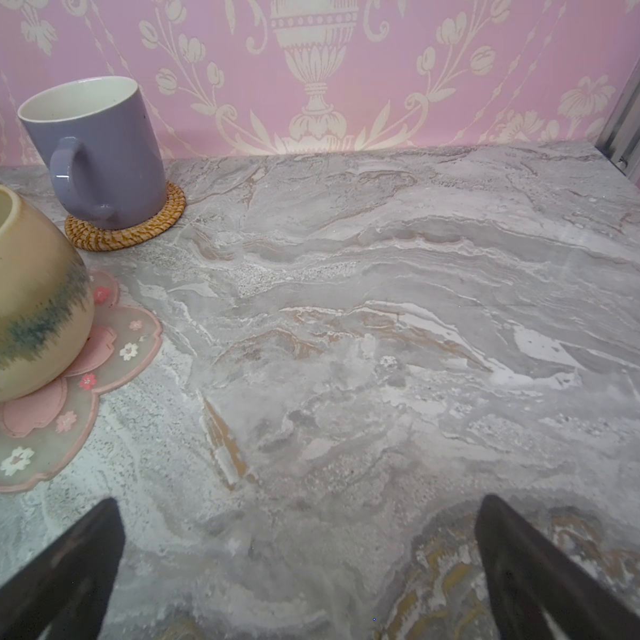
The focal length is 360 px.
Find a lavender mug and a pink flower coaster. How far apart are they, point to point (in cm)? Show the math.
Lavender mug: at (85, 121), depth ≈ 24.5 cm
Pink flower coaster: at (17, 441), depth ≈ 19.2 cm
Gap across the image ≈ 18.6 cm
Depth gap = 24.5 - 19.2 = 5.3 cm
Straight-line distance = √(gap across the image² + depth gap²) = √(18.6² + 5.3²) = 19.3 cm
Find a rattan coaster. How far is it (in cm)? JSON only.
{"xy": [92, 238], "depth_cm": 30.5}
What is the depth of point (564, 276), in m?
0.25
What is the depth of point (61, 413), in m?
0.20
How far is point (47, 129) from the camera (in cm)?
24.5
